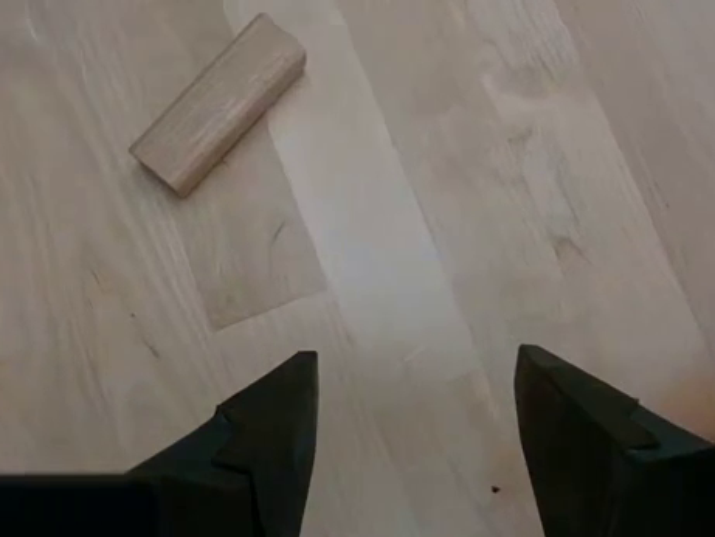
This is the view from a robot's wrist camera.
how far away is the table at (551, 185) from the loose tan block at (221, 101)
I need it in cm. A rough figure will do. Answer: 14 centimeters
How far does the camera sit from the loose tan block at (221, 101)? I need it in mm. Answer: 191 millimeters
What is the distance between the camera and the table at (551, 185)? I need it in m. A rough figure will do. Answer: 0.21 meters
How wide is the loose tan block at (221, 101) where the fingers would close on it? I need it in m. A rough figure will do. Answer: 0.03 meters
